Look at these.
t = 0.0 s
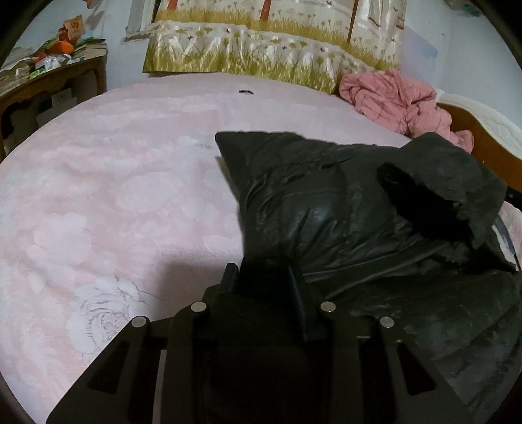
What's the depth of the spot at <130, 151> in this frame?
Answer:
It's roughly 211 mm from the lens.
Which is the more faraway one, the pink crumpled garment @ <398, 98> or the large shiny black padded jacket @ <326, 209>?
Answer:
Farther: the pink crumpled garment
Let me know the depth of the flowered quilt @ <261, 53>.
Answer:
Around 838 mm.
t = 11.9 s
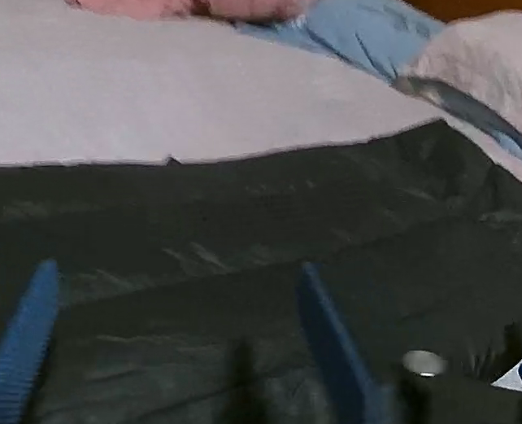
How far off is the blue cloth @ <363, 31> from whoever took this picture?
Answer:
About 908 mm from the camera.
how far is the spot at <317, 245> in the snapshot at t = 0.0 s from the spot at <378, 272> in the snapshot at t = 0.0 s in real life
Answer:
My estimate is 55 mm.
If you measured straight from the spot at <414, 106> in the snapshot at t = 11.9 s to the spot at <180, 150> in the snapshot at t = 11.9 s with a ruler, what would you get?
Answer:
Straight line: 444 mm.
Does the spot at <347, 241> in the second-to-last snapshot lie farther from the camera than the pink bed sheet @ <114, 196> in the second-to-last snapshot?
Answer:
No
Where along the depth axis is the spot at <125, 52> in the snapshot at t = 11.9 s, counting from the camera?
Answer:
About 721 mm from the camera.
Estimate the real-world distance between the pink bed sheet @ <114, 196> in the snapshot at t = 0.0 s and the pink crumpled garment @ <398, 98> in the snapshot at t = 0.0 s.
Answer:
About 1186 mm, straight-line.
